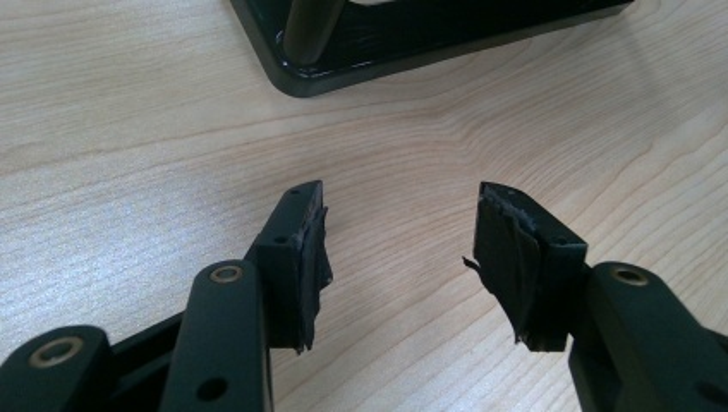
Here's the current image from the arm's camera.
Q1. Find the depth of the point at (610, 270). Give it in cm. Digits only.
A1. 6.9

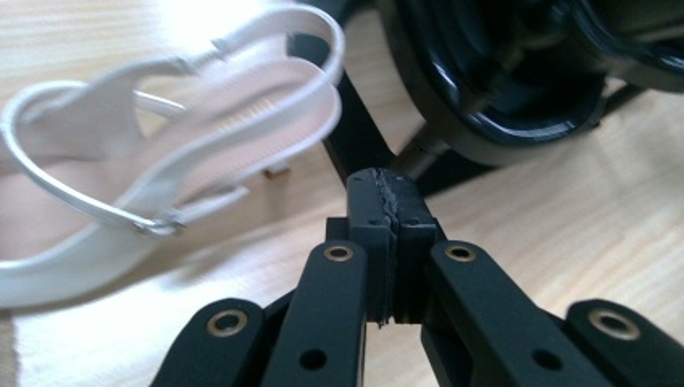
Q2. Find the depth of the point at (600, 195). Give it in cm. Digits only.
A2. 30.3

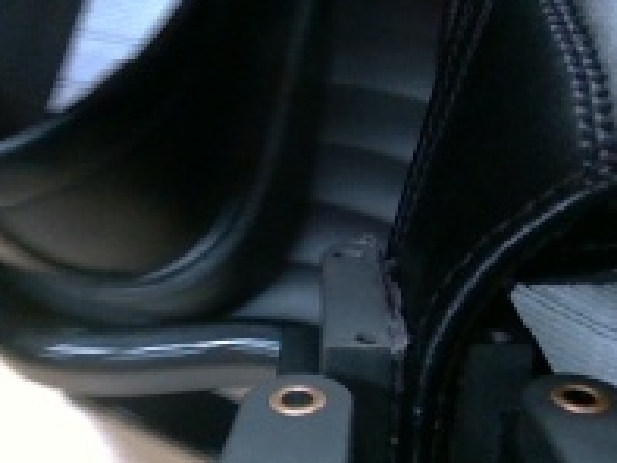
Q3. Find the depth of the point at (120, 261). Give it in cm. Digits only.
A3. 15.8

